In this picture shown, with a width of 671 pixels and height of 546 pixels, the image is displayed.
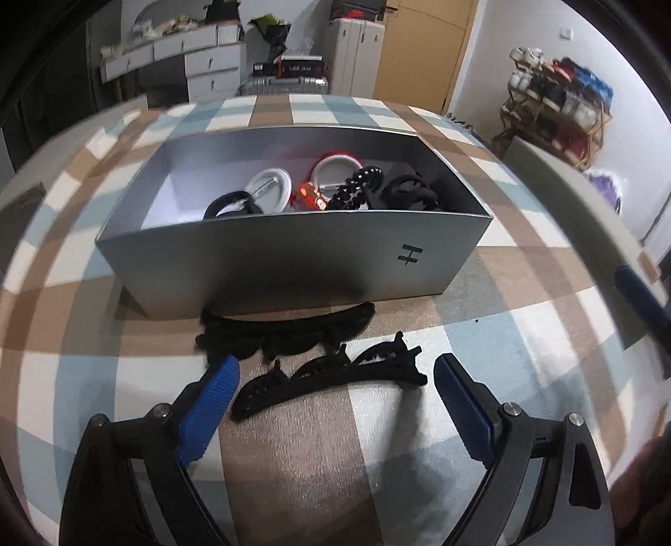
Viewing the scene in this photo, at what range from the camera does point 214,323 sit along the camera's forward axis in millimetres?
120

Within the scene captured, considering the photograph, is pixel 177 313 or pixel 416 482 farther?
pixel 177 313

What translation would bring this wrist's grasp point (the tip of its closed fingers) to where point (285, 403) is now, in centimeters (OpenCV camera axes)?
(-2.3, 1.9, -2.0)

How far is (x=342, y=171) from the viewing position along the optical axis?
0.176 metres

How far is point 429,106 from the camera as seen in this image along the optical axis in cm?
181.8

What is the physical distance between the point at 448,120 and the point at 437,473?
61.6 cm

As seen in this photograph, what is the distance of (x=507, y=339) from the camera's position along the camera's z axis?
0.471 ft

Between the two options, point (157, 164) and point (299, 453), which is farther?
point (157, 164)

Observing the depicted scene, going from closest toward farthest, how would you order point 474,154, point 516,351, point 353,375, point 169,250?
point 169,250 < point 353,375 < point 516,351 < point 474,154

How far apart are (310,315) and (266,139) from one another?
0.116 m

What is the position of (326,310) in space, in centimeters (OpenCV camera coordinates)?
(-0.6, 1.2, 14.2)

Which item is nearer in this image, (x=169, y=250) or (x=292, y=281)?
(x=169, y=250)

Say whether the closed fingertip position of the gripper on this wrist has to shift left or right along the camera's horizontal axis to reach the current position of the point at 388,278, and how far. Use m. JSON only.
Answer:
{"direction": "right", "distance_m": 0.027}

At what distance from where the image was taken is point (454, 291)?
6.34 inches

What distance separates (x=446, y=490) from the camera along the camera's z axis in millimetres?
89

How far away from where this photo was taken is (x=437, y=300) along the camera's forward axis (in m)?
0.155

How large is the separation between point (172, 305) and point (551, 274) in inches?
12.24

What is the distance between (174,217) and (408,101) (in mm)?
2383

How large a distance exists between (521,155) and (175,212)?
0.545m

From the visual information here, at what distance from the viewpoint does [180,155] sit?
0.134m

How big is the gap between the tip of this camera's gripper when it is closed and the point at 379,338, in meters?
0.025

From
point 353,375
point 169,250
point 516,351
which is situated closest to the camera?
point 169,250

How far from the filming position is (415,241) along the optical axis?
0.365ft

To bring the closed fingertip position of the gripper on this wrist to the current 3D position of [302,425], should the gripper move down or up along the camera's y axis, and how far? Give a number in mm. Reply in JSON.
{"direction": "down", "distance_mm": 28}

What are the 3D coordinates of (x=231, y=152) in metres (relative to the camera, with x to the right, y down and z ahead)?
(-0.070, -0.090, 0.145)

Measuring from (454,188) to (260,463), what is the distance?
0.174m

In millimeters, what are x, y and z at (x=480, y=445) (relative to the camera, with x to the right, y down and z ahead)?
(46, 50, 61)
